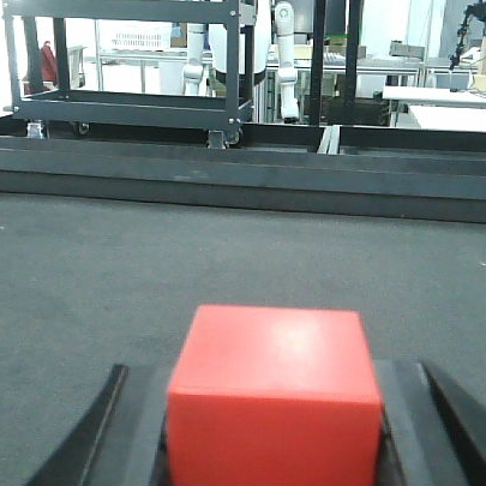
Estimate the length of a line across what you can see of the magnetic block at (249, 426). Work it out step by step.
True size ≈ 3.1 cm
Endpoints: (166, 426), (381, 426)
Apparent size = 381 - 166 = 215 px
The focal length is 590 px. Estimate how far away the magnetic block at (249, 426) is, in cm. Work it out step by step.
Depth = focal length * true size / apparent size = 590 * 3.1 / 215 = 8.5 cm
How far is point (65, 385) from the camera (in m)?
0.52
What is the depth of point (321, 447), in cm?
8.8
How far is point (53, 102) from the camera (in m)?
1.63
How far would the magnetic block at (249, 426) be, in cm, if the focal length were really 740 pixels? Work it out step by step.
Depth = focal length * true size / apparent size = 740 * 3.1 / 215 = 10.7 cm
